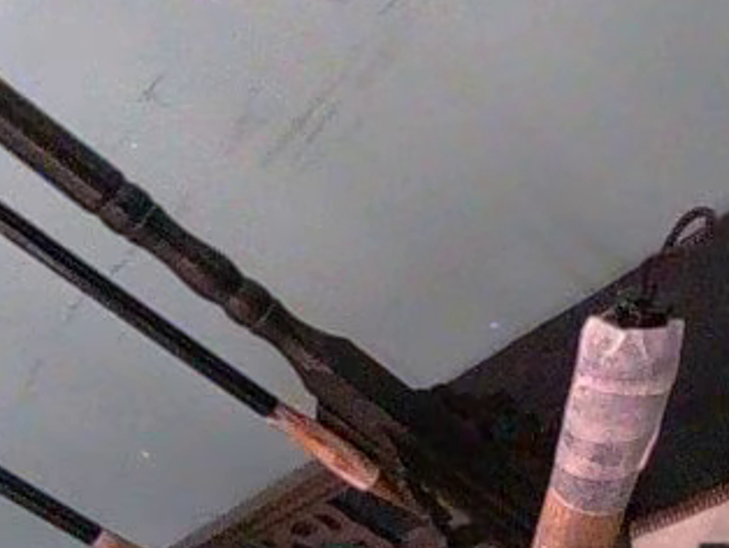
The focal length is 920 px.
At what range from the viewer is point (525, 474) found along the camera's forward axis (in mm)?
294

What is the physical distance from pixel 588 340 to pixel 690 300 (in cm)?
26.4

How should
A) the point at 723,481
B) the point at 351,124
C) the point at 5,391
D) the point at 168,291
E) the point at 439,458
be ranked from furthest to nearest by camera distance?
1. the point at 5,391
2. the point at 168,291
3. the point at 351,124
4. the point at 723,481
5. the point at 439,458

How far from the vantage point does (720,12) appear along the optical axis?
34.2 centimetres

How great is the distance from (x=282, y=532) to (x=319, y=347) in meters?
0.102

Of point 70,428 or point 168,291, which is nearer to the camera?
point 168,291

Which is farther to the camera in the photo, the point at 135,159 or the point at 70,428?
the point at 70,428

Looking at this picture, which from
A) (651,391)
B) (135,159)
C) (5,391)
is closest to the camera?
(651,391)

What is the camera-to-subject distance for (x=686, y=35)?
353 mm

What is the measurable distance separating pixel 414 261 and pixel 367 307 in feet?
0.152

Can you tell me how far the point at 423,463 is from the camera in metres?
0.269

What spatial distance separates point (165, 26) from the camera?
0.416 meters

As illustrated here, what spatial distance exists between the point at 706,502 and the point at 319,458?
130mm

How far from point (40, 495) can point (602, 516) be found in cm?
25.4

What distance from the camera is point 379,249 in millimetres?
473

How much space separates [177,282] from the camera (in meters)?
0.531

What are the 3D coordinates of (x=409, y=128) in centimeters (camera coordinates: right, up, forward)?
(2.1, 6.6, 41.9)

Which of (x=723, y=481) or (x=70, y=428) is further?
(x=70, y=428)

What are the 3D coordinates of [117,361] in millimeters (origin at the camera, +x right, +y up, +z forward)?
(-152, -54, 593)

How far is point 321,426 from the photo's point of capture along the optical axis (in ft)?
0.894

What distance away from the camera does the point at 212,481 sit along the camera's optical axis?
2.170 feet

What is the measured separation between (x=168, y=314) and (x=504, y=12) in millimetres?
282

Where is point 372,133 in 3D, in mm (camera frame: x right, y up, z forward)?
(5, 65, 426)
